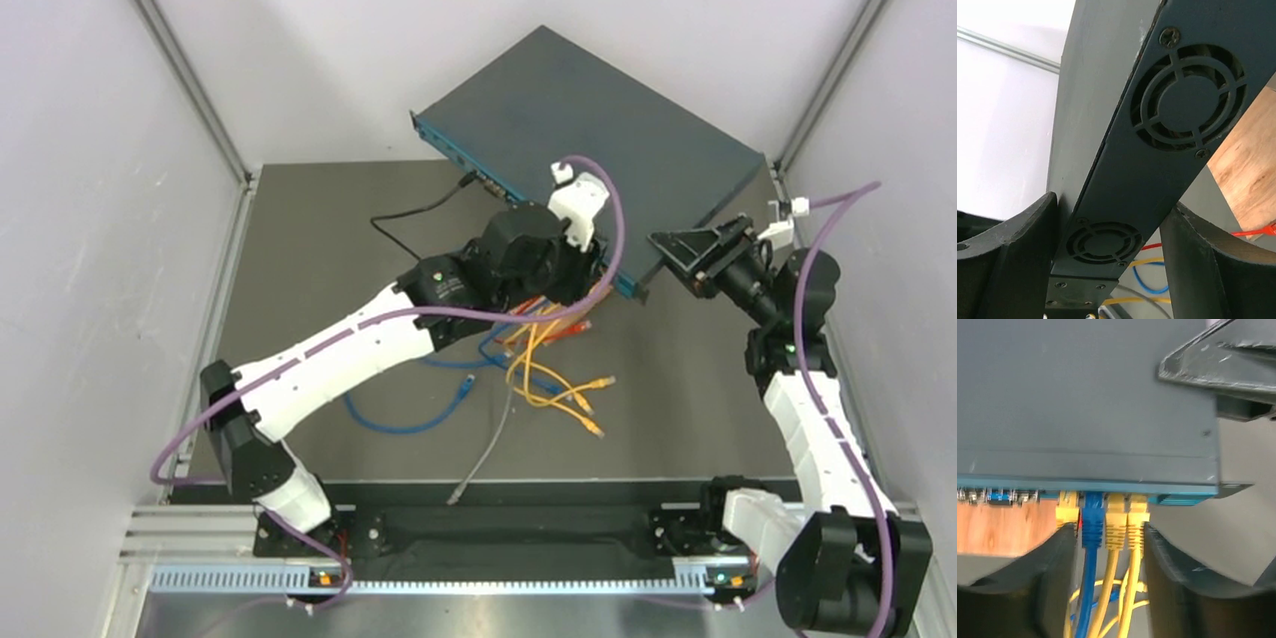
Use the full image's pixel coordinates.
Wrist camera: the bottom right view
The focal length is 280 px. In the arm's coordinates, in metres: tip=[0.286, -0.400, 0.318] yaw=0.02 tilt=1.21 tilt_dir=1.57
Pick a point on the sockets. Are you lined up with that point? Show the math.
Sockets: pixel (979, 494)
Where the gripper would land if lowered straight down: (1106, 534)
Gap right in the image: about -0.072 m
Gap up in the image: about 0.019 m
Image right, in the arm's axes = (cos(yaw), sin(yaw)) = (cos(0.02), sin(0.02)) = (1.000, 0.020)
Image up, in the arm's axes = (-sin(yaw), cos(yaw)) = (-0.020, 1.000)
Move = gap right * image right + gap up * image up = -0.072 * (1.000, 0.020) + 0.019 * (-0.020, 1.000) = (-0.072, 0.018) m
Target = tip + move = (0.286, -0.400) + (-0.072, 0.018) = (0.214, -0.382) m
Length of the move = sqrt((-0.072)^2 + 0.018^2) = 0.074 m
Lined up (within 0.02 m)? 0.074 >= 0.02, so no
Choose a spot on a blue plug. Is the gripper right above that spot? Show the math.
Blue plug: pixel (1092, 522)
Where the gripper would land if lowered straight down: (1106, 534)
Gap right in the image: about -0.009 m
Gap up in the image: about 0.005 m
Image right, in the arm's axes = (cos(yaw), sin(yaw)) = (cos(0.02), sin(0.02)) = (1.000, 0.020)
Image up, in the arm's axes = (-sin(yaw), cos(yaw)) = (-0.020, 1.000)
Move = gap right * image right + gap up * image up = -0.009 * (1.000, 0.020) + 0.005 * (-0.020, 1.000) = (-0.009, 0.005) m
Target = tip + move = (0.286, -0.400) + (-0.009, 0.005) = (0.277, -0.395) m
Length of the move = sqrt((-0.009)^2 + 0.005^2) = 0.010 m
Lined up (within 0.02 m)? 0.010 < 0.02, so yes
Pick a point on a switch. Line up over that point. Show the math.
Switch: pixel (1044, 391)
Where the gripper would land if lowered straight down: (1106, 534)
Gap right in the image: about -0.037 m
Gap up in the image: about 0.077 m
Image right, in the arm's axes = (cos(yaw), sin(yaw)) = (cos(0.02), sin(0.02)) = (1.000, 0.020)
Image up, in the arm's axes = (-sin(yaw), cos(yaw)) = (-0.020, 1.000)
Move = gap right * image right + gap up * image up = -0.037 * (1.000, 0.020) + 0.077 * (-0.020, 1.000) = (-0.039, 0.076) m
Target = tip + move = (0.286, -0.400) + (-0.039, 0.076) = (0.247, -0.324) m
Length of the move = sqrt((-0.039)^2 + 0.076^2) = 0.085 m
Lined up to begin with (within 0.02 m)? 0.085 >= 0.02, so no
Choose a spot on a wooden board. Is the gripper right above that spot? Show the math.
Wooden board: pixel (979, 528)
Where the gripper would land if lowered straight down: (1106, 534)
Gap right in the image: about -0.181 m
Gap up in the image: about 0.058 m
Image right, in the arm's axes = (cos(yaw), sin(yaw)) = (cos(0.02), sin(0.02)) = (1.000, 0.020)
Image up, in the arm's axes = (-sin(yaw), cos(yaw)) = (-0.020, 1.000)
Move = gap right * image right + gap up * image up = -0.181 * (1.000, 0.020) + 0.058 * (-0.020, 1.000) = (-0.182, 0.054) m
Target = tip + move = (0.286, -0.400) + (-0.182, 0.054) = (0.104, -0.346) m
Length of the move = sqrt((-0.182)^2 + 0.054^2) = 0.190 m
Lined up (within 0.02 m)? 0.190 >= 0.02, so no
